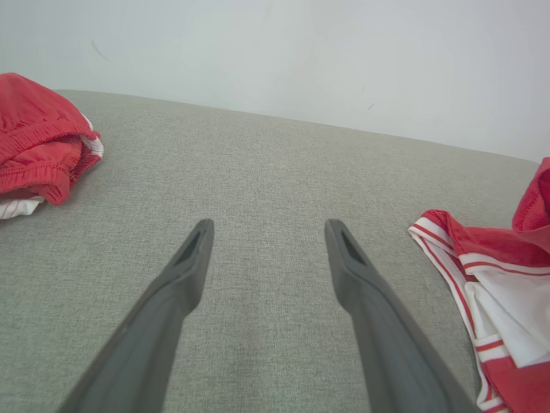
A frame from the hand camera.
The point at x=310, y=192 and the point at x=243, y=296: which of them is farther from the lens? the point at x=310, y=192
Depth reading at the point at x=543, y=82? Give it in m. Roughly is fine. 0.63 metres
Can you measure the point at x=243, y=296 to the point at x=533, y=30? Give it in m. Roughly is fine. 0.79 metres
